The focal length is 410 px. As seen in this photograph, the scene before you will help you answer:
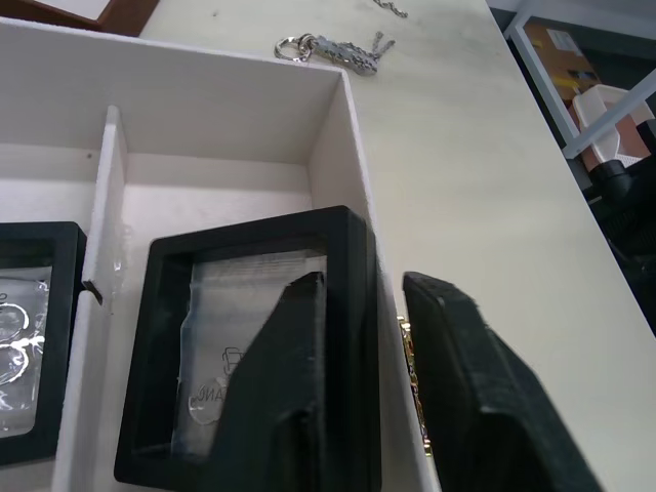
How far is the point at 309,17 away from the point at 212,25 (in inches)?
2.44

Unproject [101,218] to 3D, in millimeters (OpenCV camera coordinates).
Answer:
(-70, -8, 124)

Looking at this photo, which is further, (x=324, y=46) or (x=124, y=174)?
(x=324, y=46)

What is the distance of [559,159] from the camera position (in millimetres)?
253

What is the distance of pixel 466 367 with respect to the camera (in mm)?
62

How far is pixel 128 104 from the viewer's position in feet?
0.448

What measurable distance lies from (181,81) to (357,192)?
0.068 meters

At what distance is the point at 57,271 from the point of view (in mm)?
119

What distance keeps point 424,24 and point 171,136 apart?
0.216 metres

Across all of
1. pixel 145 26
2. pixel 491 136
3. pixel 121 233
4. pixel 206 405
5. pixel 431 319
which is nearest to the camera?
pixel 431 319

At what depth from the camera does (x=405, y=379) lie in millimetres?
98

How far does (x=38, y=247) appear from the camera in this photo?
12.2 centimetres

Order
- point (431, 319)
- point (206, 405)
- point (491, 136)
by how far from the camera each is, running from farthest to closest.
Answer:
1. point (491, 136)
2. point (206, 405)
3. point (431, 319)

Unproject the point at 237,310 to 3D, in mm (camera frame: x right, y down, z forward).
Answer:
(-27, 19, 118)

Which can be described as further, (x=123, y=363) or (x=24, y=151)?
(x=24, y=151)

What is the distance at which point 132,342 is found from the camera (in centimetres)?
13.1

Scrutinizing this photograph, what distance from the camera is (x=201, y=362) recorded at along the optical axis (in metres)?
0.118

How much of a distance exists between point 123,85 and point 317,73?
63 millimetres

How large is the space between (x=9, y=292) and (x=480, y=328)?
131mm

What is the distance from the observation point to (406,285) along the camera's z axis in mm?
94

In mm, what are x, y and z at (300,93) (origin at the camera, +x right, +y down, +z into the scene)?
(-10, -53, 143)

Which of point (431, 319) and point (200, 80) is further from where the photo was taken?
point (200, 80)

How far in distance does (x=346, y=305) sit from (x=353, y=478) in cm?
3.6
